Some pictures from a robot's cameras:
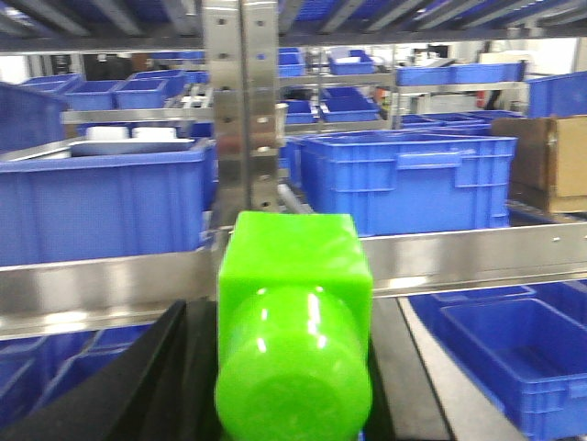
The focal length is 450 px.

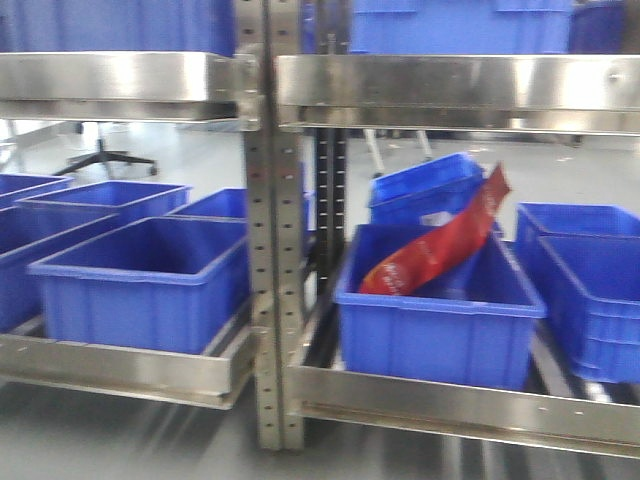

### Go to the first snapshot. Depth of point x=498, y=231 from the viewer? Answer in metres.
0.770 m

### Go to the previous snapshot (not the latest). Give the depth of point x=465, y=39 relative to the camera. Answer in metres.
1.207 m

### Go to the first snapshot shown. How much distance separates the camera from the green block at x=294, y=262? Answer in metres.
0.092 m

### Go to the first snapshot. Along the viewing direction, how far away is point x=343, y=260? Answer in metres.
0.094 m

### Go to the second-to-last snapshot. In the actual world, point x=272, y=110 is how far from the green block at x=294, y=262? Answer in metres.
0.659 m

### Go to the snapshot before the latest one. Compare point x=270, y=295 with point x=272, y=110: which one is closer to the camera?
point x=270, y=295

